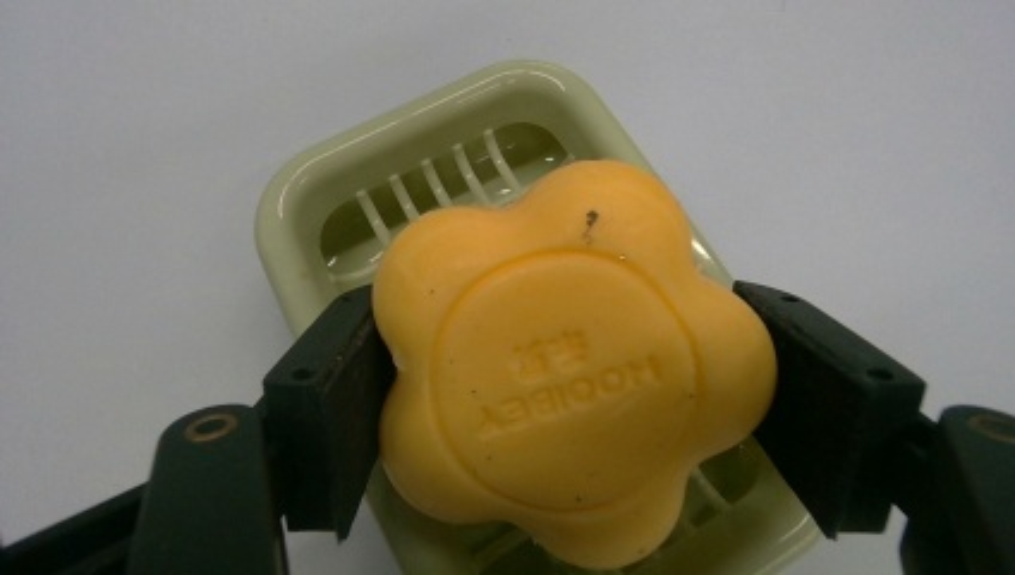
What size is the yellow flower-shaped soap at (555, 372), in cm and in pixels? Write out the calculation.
True span ~ 5.5 cm
Endpoints: (442, 211), (667, 531)
Span in the image = sqrt((667 - 442)**2 + (531 - 211)**2) = 391 px
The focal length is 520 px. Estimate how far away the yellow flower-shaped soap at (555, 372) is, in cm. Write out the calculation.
Distance from the camera = focal length * true span / span in the image = 520 * 5.5 / 391 = 7.3 cm
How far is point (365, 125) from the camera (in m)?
0.119
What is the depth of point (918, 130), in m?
0.158
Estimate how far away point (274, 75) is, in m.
0.160
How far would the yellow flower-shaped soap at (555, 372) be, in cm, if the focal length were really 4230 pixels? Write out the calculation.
Distance from the camera = focal length * true span / span in the image = 4230 * 5.5 / 391 = 59.5 cm
